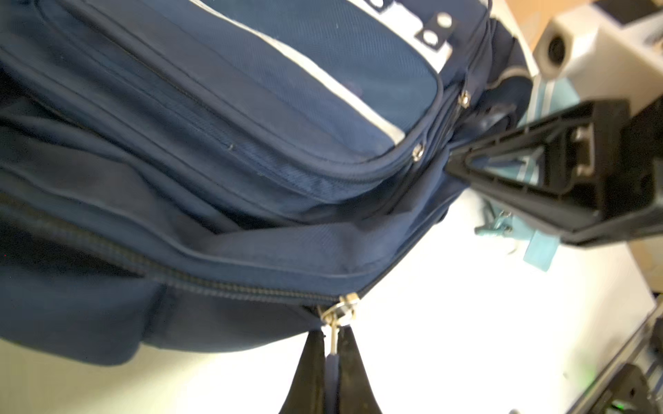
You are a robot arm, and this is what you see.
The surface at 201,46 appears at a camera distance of 0.102 metres.
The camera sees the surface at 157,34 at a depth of 0.095 metres.
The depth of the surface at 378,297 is 0.210 metres.
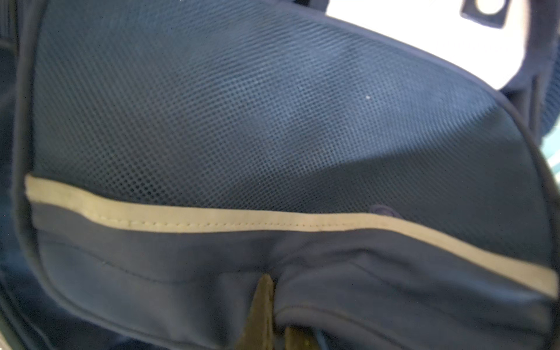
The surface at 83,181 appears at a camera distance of 0.073 metres.
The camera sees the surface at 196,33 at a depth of 0.078 metres.
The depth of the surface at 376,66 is 0.086 metres.
